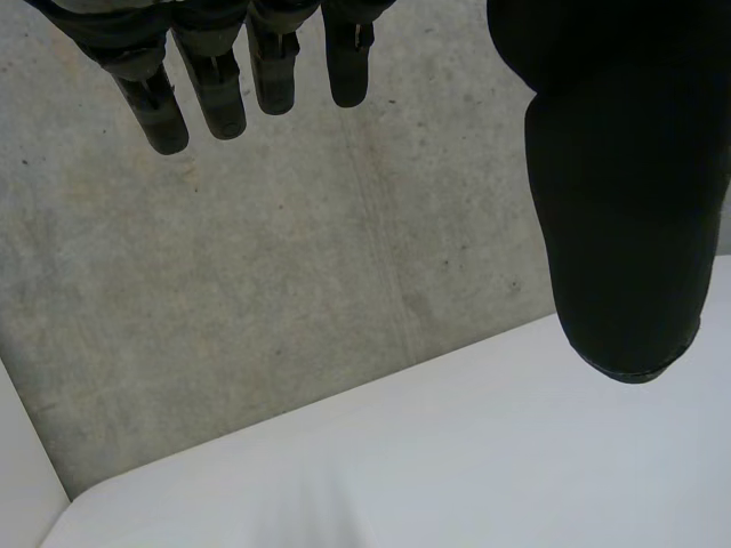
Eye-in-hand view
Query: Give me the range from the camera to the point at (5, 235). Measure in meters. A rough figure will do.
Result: 0.61 m
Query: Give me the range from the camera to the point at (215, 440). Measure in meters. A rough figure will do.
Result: 0.71 m
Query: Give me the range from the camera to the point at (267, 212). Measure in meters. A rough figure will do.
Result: 0.68 m
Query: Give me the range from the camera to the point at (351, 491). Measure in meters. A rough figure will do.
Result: 0.49 m
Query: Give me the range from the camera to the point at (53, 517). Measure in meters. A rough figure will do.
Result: 0.61 m
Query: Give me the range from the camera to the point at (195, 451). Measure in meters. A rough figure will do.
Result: 0.69 m
